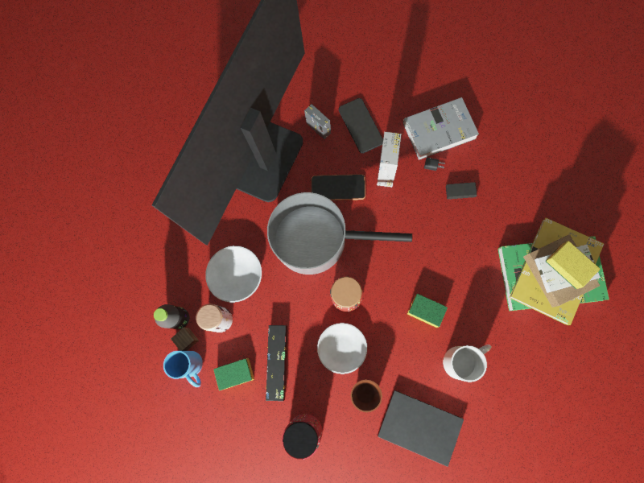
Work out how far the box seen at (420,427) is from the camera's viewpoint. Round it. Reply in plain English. 1.3m.
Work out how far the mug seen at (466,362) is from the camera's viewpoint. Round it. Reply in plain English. 1.3m.
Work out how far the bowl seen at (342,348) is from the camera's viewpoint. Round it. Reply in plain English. 1.4m.
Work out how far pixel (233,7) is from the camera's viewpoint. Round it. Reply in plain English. 1.6m.
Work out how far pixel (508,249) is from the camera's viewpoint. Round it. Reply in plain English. 1.4m.
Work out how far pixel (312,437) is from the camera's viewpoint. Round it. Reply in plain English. 1.2m.
